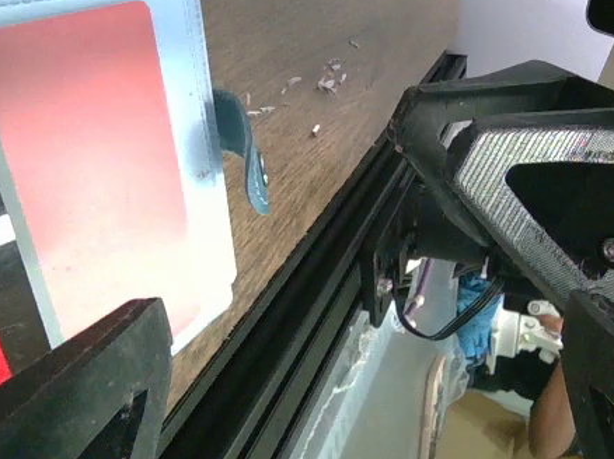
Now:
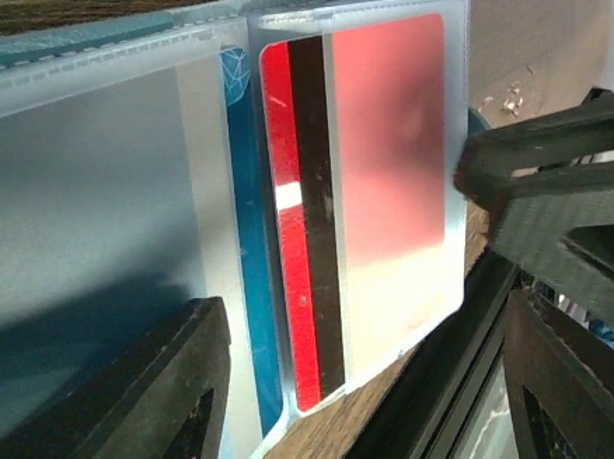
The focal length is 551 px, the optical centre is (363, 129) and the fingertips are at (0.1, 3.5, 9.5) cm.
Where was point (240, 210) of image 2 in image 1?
out of view
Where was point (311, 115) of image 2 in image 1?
out of view
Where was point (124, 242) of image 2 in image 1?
out of view
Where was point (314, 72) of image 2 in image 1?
out of view
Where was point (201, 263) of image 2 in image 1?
out of view
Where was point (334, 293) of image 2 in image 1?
[32, 325]
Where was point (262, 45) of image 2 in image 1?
out of view
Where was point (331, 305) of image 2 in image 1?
[33, 341]
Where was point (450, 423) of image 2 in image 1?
[281, 408]
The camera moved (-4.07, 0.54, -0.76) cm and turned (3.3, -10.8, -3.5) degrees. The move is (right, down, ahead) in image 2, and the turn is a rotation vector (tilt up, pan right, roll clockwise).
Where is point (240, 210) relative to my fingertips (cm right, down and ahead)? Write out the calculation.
In image 1: out of view, so can't triangulate
Depth by eye ≈ 10.0 cm
Right of the camera = (x − centre x) × depth ÷ focal length = (240 − 363) × 10.0 ÷ 551 = -2.2 cm
Down from the camera = (y − centre y) × depth ÷ focal length = (210 − 129) × 10.0 ÷ 551 = 1.5 cm
From the fingertips = (right, down, depth) − fingertips = (-2.2, 1.5, 10.0) − (0.1, 3.5, 9.5) = (-2.3, -2.0, 0.5) cm
Between the fingers? maybe
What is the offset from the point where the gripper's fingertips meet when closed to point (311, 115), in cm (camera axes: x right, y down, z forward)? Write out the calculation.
In image 1: out of view, so can't triangulate
Depth by eye ≈ 11.0 cm
Right of the camera = (x − centre x) × depth ÷ focal length = (311 − 363) × 11.0 ÷ 551 = -1.0 cm
Down from the camera = (y − centre y) × depth ÷ focal length = (115 − 129) × 11.0 ÷ 551 = -0.3 cm
From the fingertips = (right, down, depth) − fingertips = (-1.0, -0.3, 11.0) − (0.1, 3.5, 9.5) = (-1.1, -3.8, 1.5) cm
Between the fingers? no
